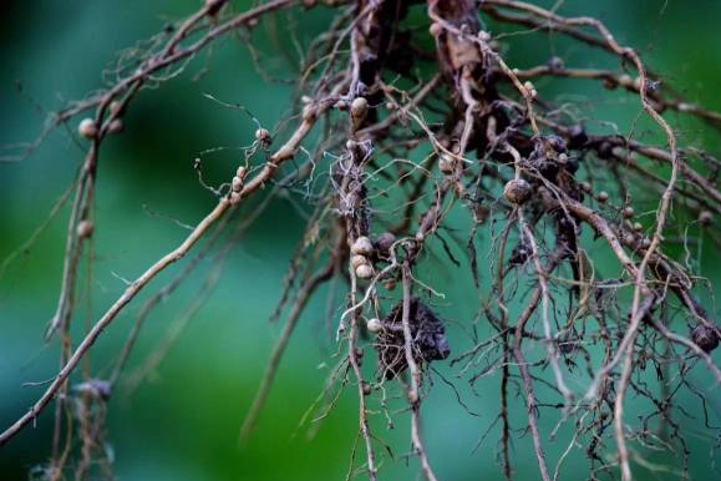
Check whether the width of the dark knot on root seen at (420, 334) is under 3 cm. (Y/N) Y
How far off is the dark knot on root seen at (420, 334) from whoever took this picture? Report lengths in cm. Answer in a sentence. The distance from the camera to the dark knot on root seen at (420, 334) is 23.1 cm.
